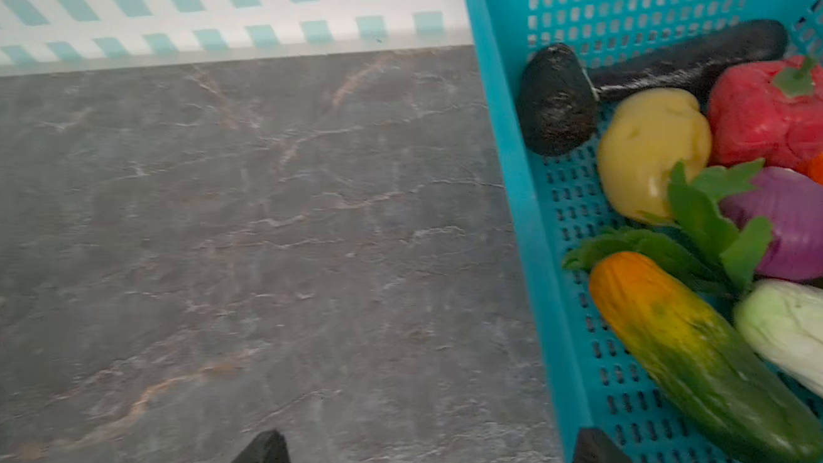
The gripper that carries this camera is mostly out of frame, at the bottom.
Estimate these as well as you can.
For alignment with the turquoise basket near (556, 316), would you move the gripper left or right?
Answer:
Right.
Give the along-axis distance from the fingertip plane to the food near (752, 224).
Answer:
Around 4.5 inches.
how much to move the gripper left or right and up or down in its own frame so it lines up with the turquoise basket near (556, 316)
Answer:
Right 2.2 inches, then down 1.0 inches.
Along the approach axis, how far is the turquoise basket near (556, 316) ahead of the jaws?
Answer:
Around 3.1 inches.
